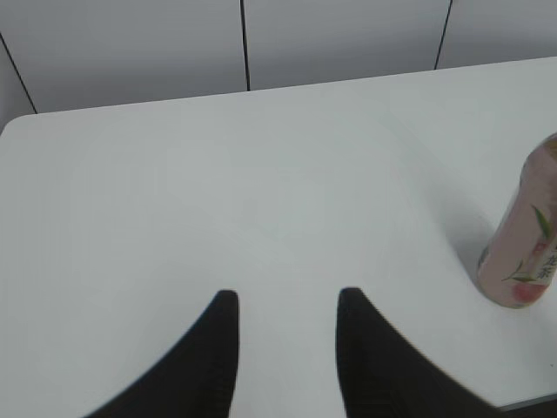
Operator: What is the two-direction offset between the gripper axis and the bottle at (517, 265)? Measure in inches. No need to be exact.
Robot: right by 8; down by 5
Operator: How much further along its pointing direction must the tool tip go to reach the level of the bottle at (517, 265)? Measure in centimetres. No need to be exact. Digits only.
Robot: 24
